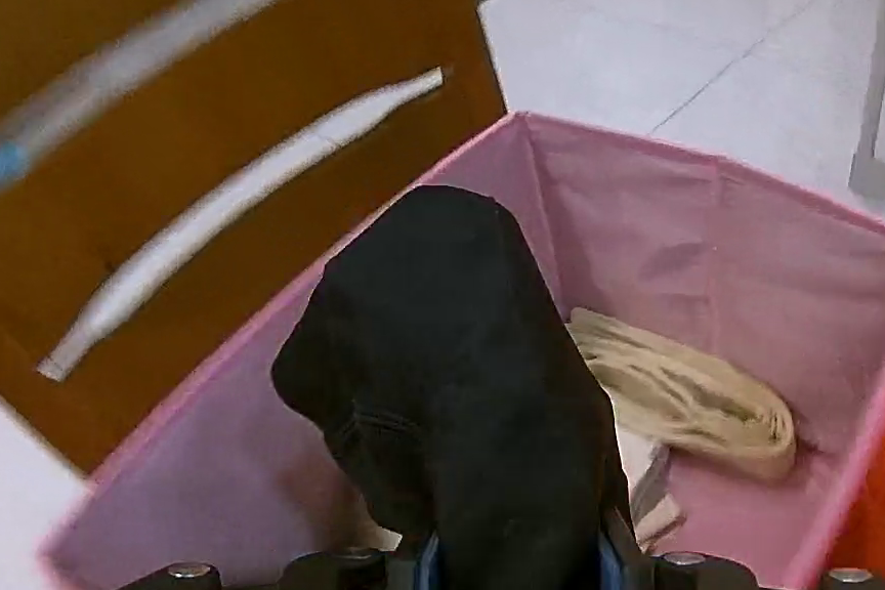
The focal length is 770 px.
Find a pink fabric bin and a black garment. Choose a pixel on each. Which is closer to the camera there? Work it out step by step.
Pink fabric bin: pixel (711, 253), depth ≈ 44.6 cm
Black garment: pixel (432, 359), depth ≈ 12.8 cm
Depths: 12.8 < 44.6
Closer to the camera: black garment
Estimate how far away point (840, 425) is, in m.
0.464
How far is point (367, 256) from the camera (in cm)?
13.9
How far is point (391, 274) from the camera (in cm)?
13.6
